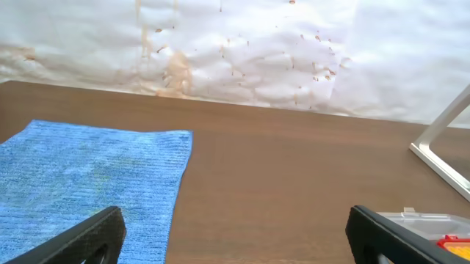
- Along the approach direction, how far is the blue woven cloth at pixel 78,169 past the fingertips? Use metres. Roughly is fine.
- about 0.20 m
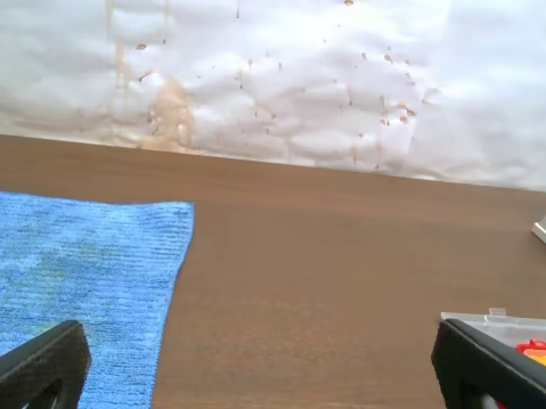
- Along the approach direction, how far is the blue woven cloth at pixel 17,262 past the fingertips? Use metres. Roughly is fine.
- about 0.20 m
